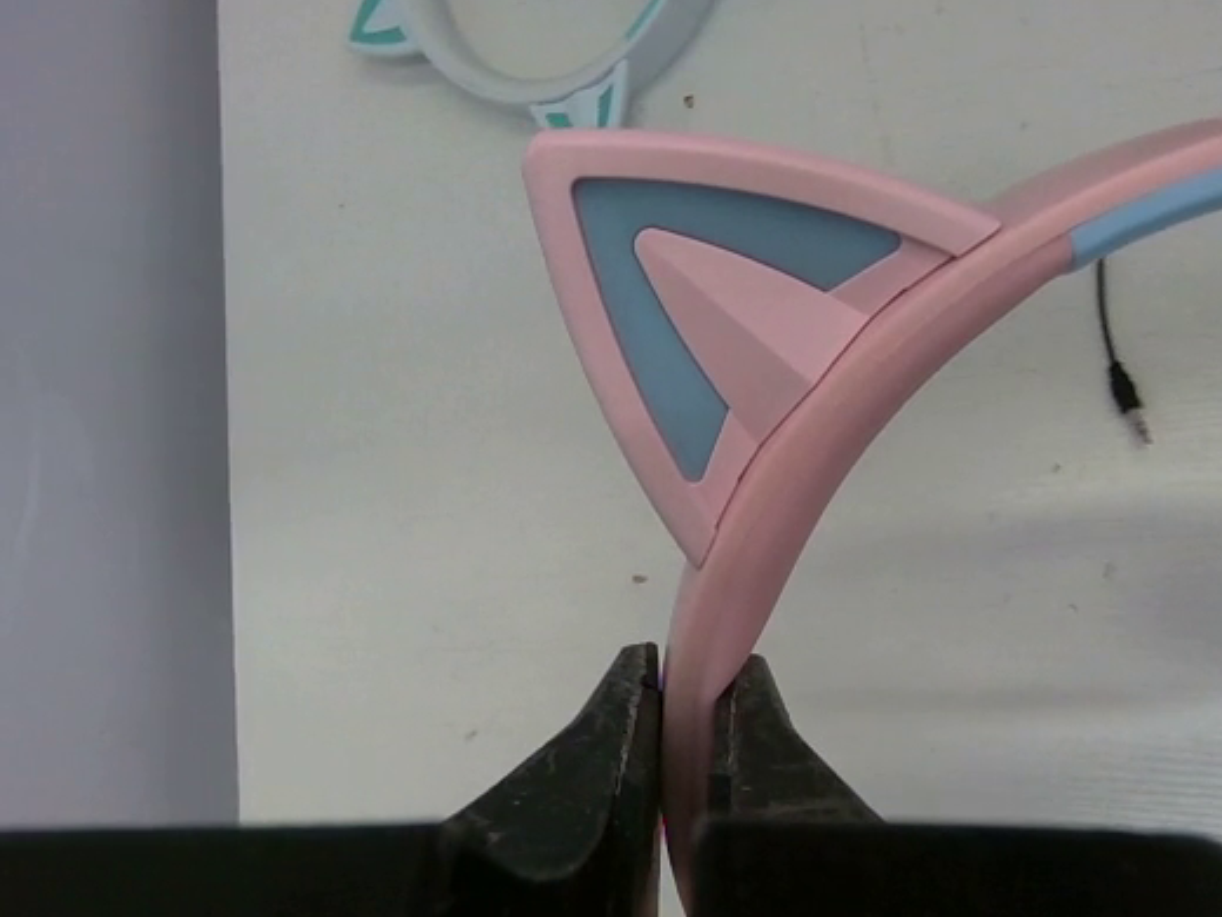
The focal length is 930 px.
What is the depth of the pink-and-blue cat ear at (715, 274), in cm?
10.4
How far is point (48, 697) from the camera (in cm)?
44.8
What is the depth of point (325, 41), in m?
0.488
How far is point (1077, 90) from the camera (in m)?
0.361
